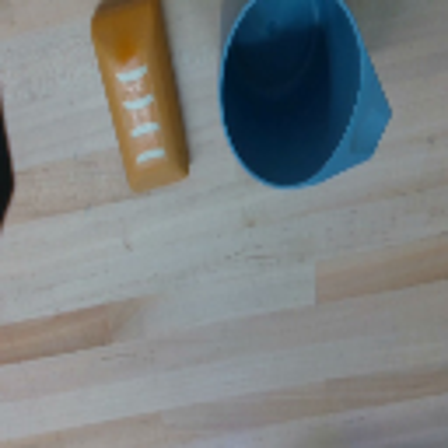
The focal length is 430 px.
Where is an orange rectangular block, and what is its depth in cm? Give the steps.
Pixel: (141, 92)
Edge pixels: (110, 98), (175, 86)
Size in the image = sqrt((175 - 110)^2 + (98 - 86)^2) = 66 px
True size ≈ 4.5 cm
Distance from the camera = focal length * true size / size in the image = 430 * 4.5 / 66 = 29.3 cm
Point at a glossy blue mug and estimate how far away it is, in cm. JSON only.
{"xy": [295, 92], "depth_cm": 31.6}
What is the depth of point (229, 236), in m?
0.363
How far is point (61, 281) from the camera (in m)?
0.379
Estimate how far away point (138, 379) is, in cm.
41.9
